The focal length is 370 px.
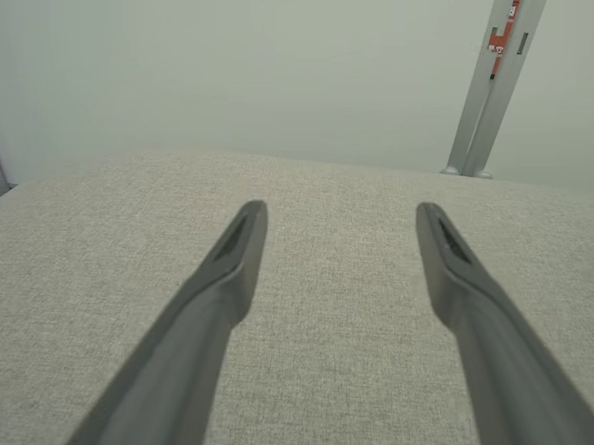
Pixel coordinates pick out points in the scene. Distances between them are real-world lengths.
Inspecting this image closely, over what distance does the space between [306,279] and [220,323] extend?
18.1cm

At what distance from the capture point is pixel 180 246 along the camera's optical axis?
284 mm

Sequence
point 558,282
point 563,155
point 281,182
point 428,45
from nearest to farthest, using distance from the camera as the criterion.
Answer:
point 558,282
point 281,182
point 428,45
point 563,155

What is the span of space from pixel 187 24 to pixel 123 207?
1.454 ft

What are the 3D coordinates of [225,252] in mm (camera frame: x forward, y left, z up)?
(89, 17, -7)

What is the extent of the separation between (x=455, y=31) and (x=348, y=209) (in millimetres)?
445

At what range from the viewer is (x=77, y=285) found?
253mm

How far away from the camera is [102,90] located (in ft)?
2.333

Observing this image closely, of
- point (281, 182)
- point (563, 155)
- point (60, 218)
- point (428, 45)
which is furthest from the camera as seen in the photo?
point (563, 155)

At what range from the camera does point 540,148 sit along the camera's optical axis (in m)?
0.668

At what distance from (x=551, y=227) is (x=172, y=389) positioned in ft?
1.194

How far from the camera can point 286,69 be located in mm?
644

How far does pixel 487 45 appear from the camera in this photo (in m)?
0.578

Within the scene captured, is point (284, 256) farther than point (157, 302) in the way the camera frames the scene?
Yes

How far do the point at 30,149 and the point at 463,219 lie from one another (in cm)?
87.8

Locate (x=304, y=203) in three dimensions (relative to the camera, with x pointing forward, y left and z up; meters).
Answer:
(0.335, -0.007, 0.018)

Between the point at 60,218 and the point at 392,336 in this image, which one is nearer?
the point at 392,336

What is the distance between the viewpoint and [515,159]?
0.687 metres

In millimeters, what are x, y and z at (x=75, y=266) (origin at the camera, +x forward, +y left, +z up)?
(267, 152, -30)

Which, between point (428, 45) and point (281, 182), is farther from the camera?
point (428, 45)

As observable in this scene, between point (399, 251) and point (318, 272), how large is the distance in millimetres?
68

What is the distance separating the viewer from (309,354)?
21.3 centimetres

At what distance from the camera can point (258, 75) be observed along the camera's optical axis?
25.87 inches
